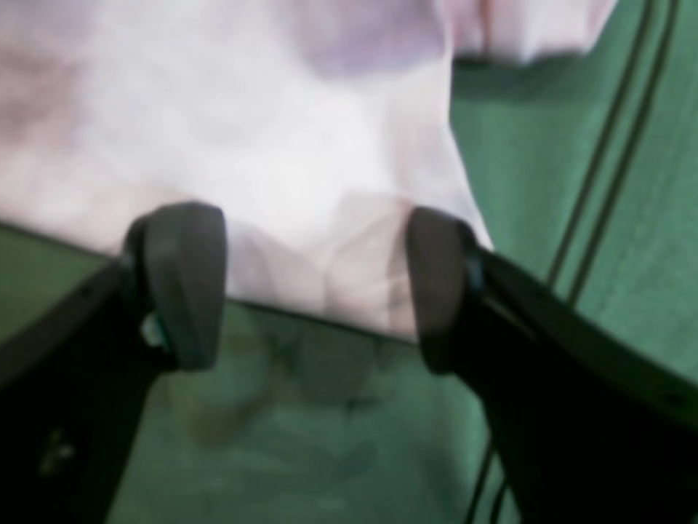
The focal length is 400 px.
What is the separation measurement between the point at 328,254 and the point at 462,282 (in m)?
0.048

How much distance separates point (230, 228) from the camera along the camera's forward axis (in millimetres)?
119

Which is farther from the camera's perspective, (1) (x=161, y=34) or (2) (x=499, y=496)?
(2) (x=499, y=496)

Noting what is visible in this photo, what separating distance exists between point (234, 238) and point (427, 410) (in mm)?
82

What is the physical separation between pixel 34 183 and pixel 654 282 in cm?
18.6

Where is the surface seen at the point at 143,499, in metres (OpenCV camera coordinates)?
(-0.083, 0.095, 0.153)

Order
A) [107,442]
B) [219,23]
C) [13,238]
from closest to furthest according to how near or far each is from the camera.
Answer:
[107,442] → [219,23] → [13,238]

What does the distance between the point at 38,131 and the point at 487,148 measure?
0.132 m

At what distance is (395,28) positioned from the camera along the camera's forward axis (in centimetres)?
10.1

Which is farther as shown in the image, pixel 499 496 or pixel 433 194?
pixel 499 496

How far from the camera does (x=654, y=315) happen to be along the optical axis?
0.116 meters

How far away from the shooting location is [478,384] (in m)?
0.083

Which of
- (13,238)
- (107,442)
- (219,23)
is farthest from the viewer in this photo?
(13,238)

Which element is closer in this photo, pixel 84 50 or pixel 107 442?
pixel 107 442

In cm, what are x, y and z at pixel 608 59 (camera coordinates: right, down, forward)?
(6.1, -4.8, 10.0)

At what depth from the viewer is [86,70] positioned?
10.9cm

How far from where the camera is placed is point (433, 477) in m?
0.137

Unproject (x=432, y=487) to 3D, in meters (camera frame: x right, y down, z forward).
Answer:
(0.028, 0.077, 0.139)

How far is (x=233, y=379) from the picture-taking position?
0.132 meters

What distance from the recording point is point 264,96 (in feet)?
0.358

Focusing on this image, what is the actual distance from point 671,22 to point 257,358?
0.140m

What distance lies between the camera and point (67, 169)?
118 millimetres

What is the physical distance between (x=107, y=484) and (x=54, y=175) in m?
0.098
